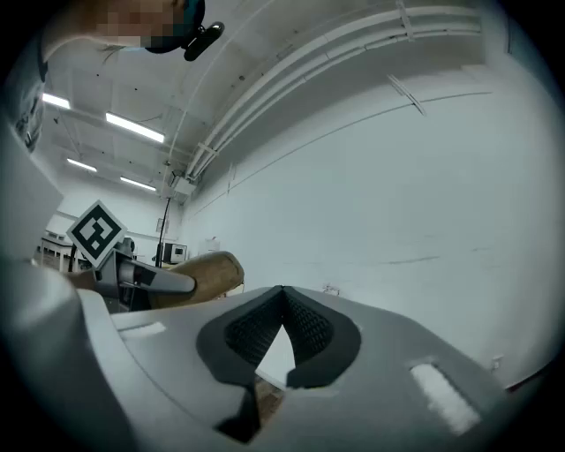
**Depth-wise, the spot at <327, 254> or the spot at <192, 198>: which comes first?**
The spot at <327, 254>.

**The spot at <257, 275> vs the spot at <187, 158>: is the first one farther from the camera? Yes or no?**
No.

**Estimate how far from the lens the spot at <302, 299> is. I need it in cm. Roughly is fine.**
8 centimetres.

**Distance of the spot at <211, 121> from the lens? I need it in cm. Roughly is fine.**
205 centimetres.

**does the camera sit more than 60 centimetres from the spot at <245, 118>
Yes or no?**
Yes.

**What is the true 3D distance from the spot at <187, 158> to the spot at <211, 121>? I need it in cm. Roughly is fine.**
124 centimetres.

